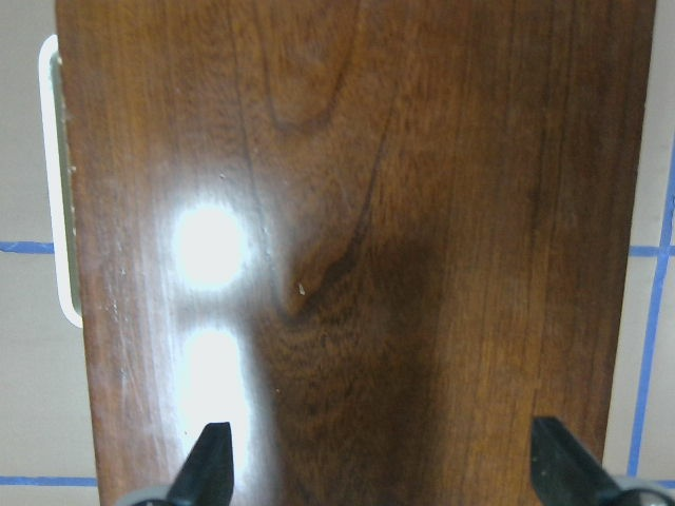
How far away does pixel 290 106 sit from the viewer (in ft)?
0.708

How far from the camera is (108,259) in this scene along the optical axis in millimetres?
227

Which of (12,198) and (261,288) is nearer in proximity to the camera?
(261,288)

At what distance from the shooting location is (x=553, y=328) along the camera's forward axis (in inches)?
9.29

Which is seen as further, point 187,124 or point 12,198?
point 12,198

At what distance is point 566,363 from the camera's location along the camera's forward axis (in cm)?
23.9

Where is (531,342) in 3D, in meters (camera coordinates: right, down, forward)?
(0.092, 0.042, 0.237)

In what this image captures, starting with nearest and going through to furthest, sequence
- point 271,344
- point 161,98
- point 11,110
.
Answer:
1. point 161,98
2. point 271,344
3. point 11,110

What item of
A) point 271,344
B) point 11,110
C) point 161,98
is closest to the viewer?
point 161,98

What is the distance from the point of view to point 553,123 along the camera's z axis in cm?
21.8

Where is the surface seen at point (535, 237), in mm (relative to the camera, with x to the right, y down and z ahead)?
(91, -8, 228)

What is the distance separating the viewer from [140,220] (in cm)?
22.4

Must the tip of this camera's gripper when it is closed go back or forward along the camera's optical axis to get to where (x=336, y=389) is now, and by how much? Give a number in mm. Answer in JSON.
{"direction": "forward", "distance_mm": 81}

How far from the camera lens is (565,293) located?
0.233m

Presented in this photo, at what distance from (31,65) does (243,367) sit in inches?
13.76

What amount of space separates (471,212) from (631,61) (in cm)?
9.4

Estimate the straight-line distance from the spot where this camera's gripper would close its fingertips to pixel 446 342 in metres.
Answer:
0.087

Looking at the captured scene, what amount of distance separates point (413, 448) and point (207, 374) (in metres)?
0.110

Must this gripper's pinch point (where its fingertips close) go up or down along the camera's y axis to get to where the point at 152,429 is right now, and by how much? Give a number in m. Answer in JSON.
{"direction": "down", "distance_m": 0.030}

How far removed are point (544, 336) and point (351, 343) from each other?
9.3 cm

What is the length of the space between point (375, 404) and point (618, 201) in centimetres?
14.9

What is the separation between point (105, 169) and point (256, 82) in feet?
0.256

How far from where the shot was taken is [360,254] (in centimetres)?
22.9

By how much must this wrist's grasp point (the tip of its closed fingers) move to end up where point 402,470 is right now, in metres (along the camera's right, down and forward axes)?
(0.019, 0.053, 0.090)

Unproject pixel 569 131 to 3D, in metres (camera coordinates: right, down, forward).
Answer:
(0.102, -0.055, 0.219)

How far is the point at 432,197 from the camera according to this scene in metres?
0.224
